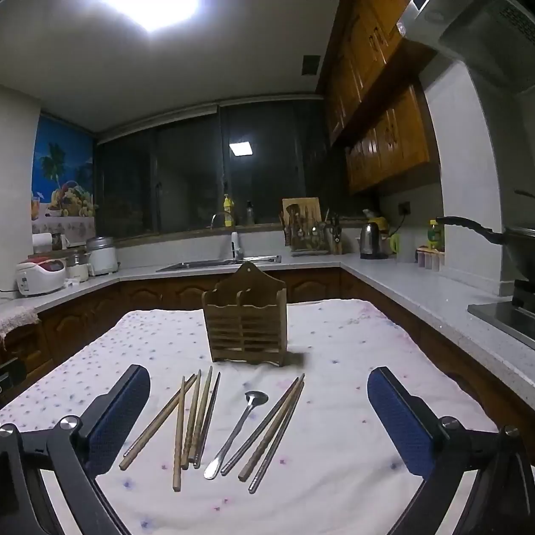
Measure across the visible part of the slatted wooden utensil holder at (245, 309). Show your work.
True size ≈ 18.8 cm
Edge pixels: (244, 262), (244, 360)
Size in pixels = 360 - 262 = 98 px
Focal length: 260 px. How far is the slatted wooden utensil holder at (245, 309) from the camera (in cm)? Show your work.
Depth = focal length * true size / size in pixels = 260 * 18.8 / 98 = 49.9 cm
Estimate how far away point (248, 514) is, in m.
0.178
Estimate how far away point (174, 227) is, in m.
2.183
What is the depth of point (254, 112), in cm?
193.8
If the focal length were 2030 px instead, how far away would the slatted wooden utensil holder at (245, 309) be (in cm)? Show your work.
Depth = focal length * true size / size in pixels = 2030 * 18.8 / 98 = 389.4 cm
